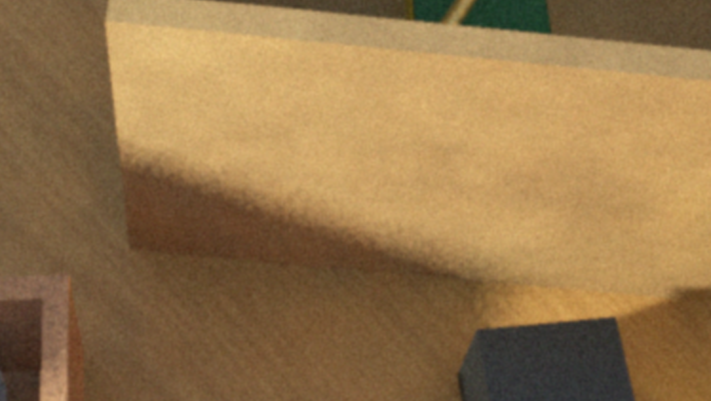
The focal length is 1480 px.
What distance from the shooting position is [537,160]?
0.532m

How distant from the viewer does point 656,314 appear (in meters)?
0.627

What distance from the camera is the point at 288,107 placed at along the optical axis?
1.671 ft

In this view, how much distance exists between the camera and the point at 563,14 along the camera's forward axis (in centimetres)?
69.0

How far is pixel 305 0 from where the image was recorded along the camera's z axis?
68.1 cm

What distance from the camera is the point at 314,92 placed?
49.9cm

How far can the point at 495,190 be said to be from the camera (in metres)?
0.554
